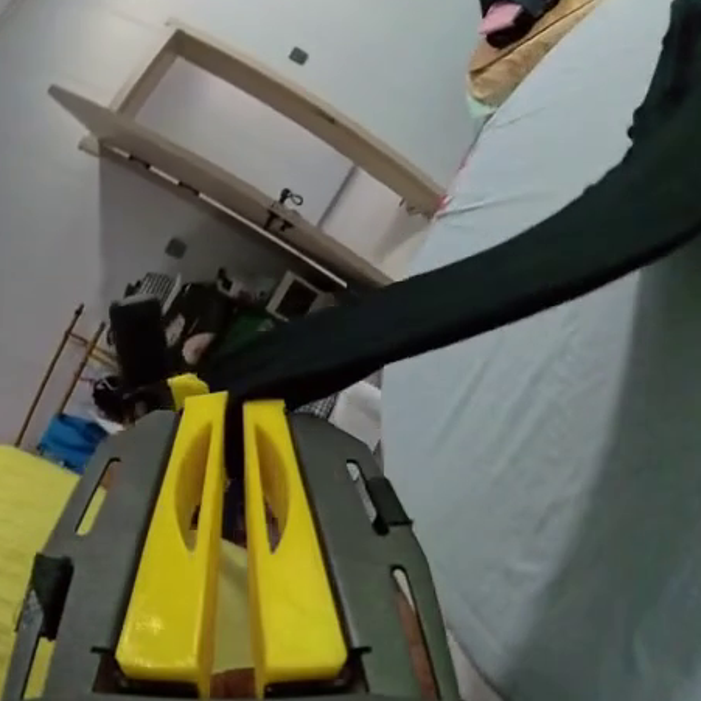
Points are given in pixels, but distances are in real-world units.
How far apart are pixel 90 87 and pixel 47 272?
1.259 metres

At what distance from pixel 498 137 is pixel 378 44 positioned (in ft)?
8.075

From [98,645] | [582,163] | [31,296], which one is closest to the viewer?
[98,645]

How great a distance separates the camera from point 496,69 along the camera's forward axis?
2134mm

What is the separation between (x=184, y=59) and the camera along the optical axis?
2.644m

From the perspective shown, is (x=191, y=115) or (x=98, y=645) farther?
(x=191, y=115)

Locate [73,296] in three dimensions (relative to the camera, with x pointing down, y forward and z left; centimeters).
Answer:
(-39.7, 232.6, 169.2)

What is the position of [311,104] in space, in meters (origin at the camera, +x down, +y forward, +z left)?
(-1.709, 2.813, 0.186)

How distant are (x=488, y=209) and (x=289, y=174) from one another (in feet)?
8.185

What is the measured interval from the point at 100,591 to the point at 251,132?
3.416 m

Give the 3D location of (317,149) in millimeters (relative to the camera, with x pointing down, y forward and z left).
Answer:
(-1546, 3214, 188)

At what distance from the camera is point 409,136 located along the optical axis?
10.099 feet

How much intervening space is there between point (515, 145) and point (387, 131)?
228.3 cm

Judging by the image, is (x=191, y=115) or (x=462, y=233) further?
(x=191, y=115)

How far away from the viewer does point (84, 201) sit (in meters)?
2.288

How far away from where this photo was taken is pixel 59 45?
81.22 inches

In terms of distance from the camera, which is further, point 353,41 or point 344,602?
point 353,41

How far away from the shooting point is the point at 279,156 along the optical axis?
309.2 centimetres

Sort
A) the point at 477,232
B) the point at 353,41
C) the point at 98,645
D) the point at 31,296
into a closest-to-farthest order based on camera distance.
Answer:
the point at 98,645 < the point at 477,232 < the point at 31,296 < the point at 353,41

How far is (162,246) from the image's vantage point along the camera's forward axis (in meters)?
2.532

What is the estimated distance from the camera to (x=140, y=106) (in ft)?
8.401

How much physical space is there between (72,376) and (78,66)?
2082 mm

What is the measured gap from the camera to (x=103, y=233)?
2.364m
